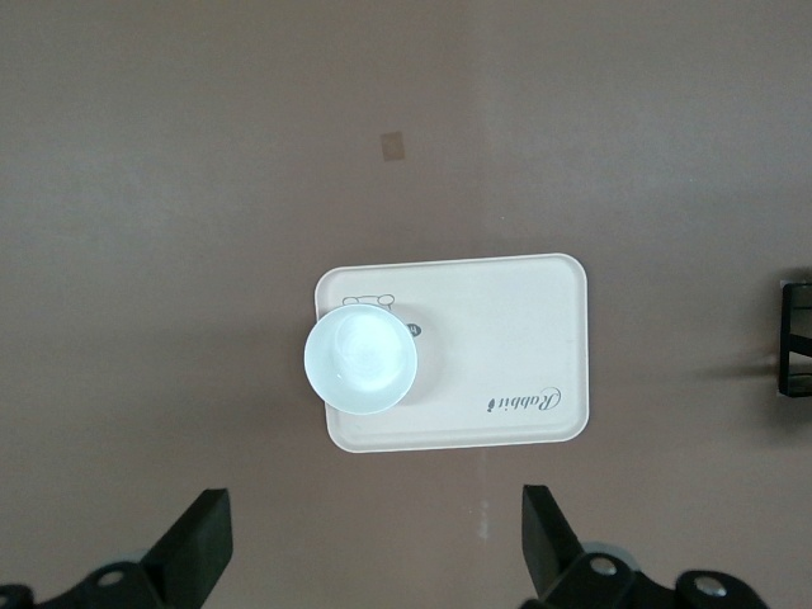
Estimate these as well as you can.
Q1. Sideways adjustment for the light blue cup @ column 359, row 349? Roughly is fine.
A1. Left 0.05 meters.

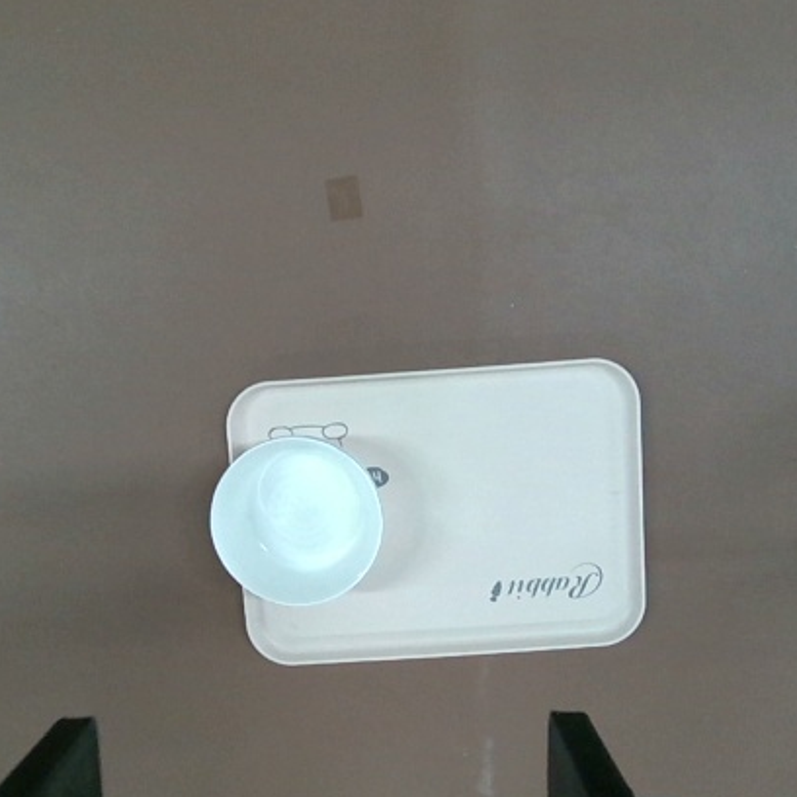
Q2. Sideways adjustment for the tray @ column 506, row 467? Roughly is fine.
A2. Right 0.11 meters.

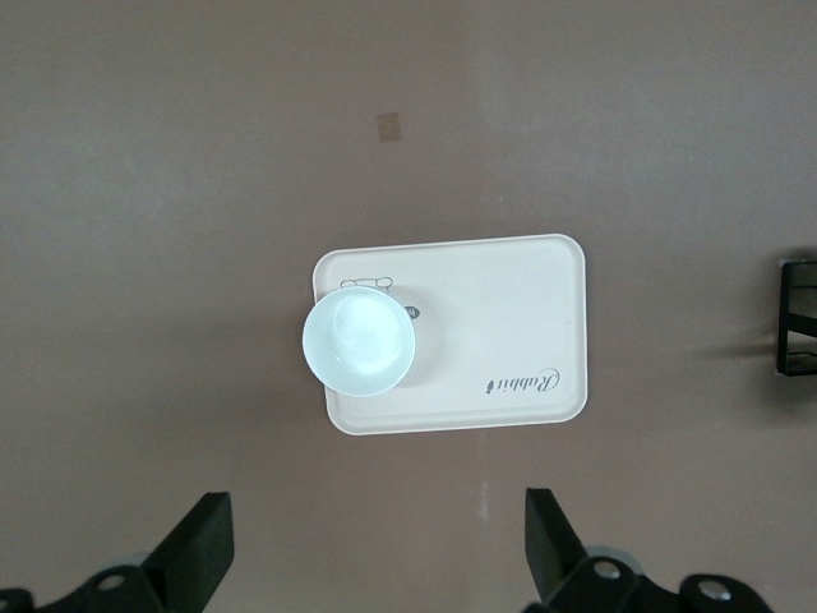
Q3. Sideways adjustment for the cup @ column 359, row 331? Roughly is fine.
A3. Left 0.05 meters.

